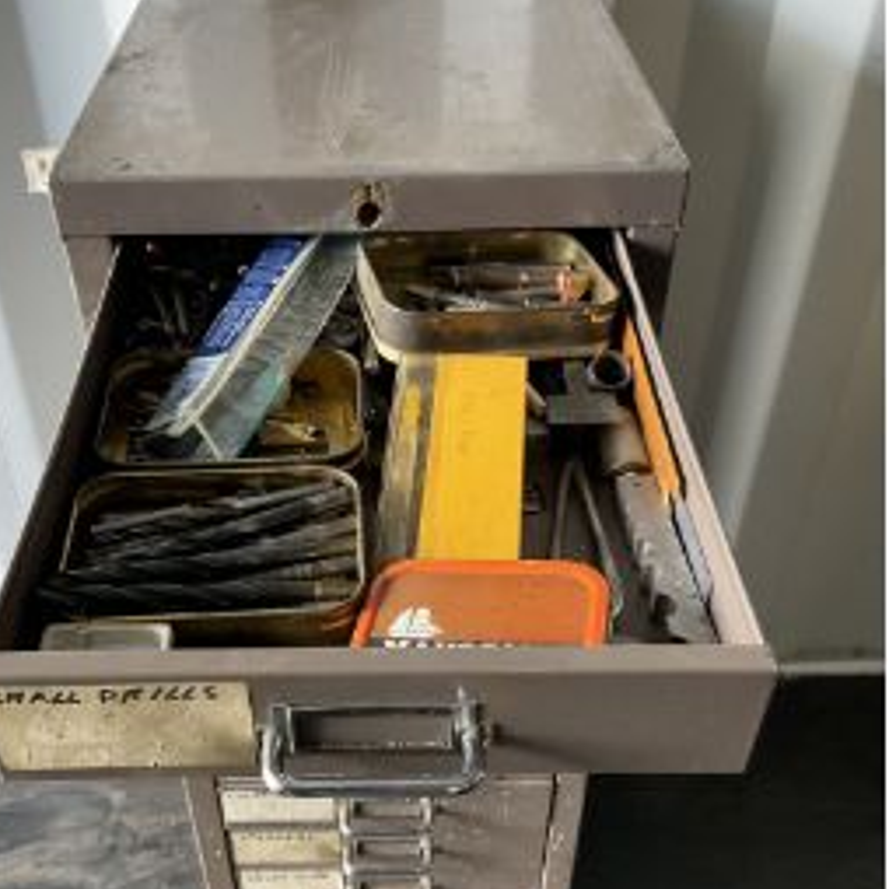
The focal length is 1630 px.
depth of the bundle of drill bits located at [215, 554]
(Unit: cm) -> Roughly 60cm.
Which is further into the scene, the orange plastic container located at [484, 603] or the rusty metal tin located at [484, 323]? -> The rusty metal tin.
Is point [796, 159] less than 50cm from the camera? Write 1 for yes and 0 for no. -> 0
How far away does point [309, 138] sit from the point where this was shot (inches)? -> Roughly 26in.
